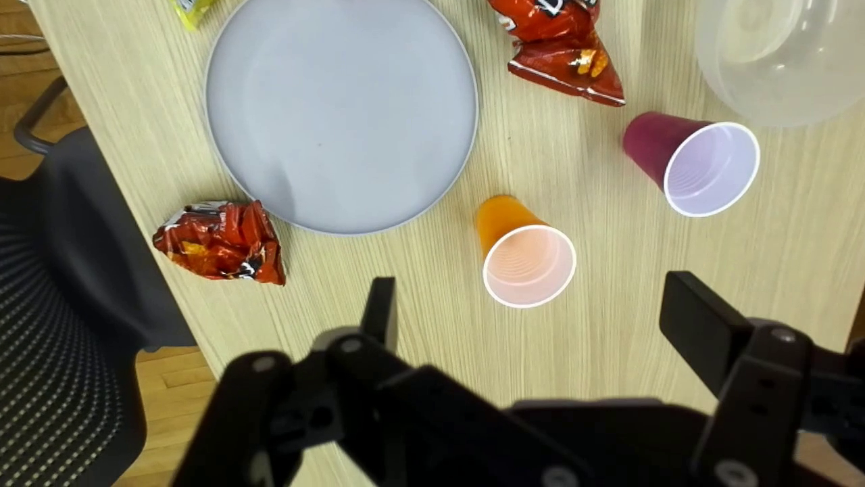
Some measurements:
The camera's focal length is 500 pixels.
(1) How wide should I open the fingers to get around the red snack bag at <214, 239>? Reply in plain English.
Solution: The span of the red snack bag at <214, 239> from edge to edge is 0.079 meters.
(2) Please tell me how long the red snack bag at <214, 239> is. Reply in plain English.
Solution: Along its longest axis, the red snack bag at <214, 239> measures 0.118 meters.
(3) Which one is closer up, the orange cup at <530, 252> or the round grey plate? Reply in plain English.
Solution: Between the orange cup at <530, 252> and the round grey plate, the lens is nearest to the round grey plate.
